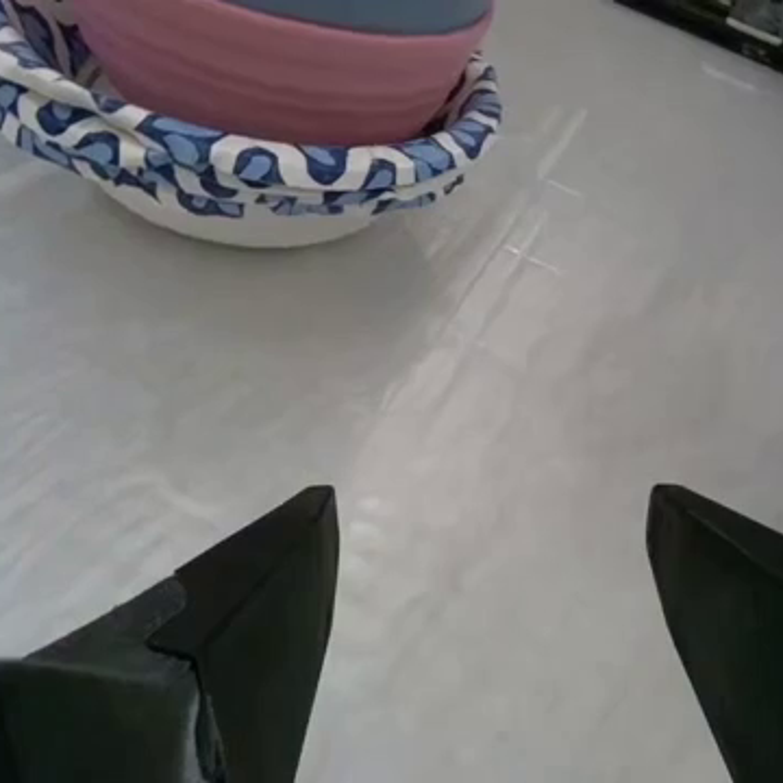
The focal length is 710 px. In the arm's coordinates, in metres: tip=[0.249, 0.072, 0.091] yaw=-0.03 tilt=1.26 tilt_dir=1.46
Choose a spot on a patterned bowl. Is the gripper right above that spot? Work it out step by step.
Patterned bowl: at (244, 192)
Going straight down, the gripper lands at: (380, 753)
Error right in the picture ≈ -0.059 m
Error up in the picture ≈ 0.102 m
Picture right, in the arm's axes = (cos(yaw), sin(yaw)) = (cos(-0.03), sin(-0.03)) = (1.000, -0.030)
Picture up, in the arm's axes = (-sin(yaw), cos(yaw)) = (0.030, 1.000)
Move = error right × picture right + error up × picture up = -0.059 × (1.000, -0.030) + 0.102 × (0.030, 1.000) = (-0.056, 0.104) m
Goal = tip + move = (0.249, 0.072) + (-0.056, 0.104) = (0.193, 0.176) m
Length of the move = √((-0.056)² + 0.104²) = 0.118 m
Lined up (within 0.02 m)? 0.118 ≥ 0.02, so no
